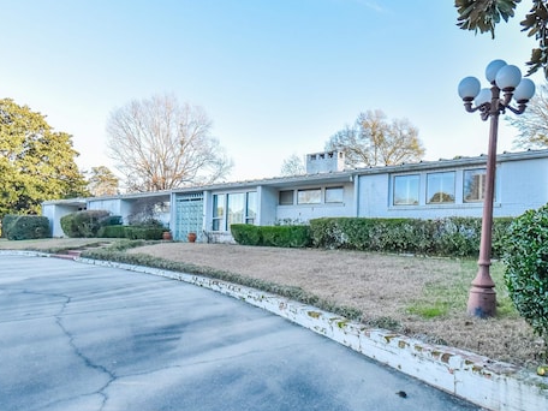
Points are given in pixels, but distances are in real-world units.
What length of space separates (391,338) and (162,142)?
2863 cm

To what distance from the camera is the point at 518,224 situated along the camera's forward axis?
9.70 feet

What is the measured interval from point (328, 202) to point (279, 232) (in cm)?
262

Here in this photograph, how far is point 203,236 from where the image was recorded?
1798 centimetres

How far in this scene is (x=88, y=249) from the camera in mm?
14899

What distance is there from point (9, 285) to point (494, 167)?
28.5 ft

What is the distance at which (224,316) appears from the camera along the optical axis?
5176mm

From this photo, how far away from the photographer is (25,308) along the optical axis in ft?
18.1

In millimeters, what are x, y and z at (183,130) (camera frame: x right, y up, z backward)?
(-7189, 5959, -29969)

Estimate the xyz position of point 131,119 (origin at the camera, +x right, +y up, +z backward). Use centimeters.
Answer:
(-1087, 656, -2891)

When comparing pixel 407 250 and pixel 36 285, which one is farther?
pixel 407 250

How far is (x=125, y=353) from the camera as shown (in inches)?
144

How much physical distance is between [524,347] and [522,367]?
436mm

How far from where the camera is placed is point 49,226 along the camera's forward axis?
85.5 ft

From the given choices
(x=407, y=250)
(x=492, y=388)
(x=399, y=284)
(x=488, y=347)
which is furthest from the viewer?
(x=407, y=250)

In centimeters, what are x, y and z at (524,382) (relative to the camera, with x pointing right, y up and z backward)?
(162, -114, -237)

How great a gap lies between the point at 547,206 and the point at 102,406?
11.7 feet

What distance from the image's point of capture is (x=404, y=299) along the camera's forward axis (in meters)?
5.00

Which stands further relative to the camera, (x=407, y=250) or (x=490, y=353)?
(x=407, y=250)

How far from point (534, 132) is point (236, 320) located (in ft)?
68.0

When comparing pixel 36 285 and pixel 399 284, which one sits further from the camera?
pixel 36 285

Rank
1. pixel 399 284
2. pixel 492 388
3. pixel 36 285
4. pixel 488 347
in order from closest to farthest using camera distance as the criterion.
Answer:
pixel 492 388 → pixel 488 347 → pixel 399 284 → pixel 36 285

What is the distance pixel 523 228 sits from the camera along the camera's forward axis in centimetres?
286
